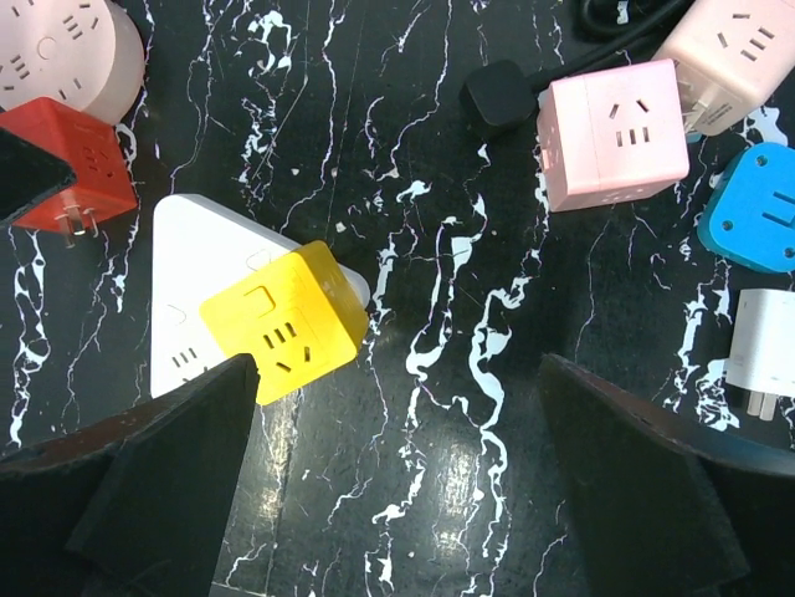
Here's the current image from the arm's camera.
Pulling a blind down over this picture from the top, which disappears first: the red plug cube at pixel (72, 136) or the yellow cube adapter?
the red plug cube
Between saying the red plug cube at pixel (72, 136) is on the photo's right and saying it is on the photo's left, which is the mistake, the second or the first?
the first
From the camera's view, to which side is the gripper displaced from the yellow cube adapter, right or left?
right
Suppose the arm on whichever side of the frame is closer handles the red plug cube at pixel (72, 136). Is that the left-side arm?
yes
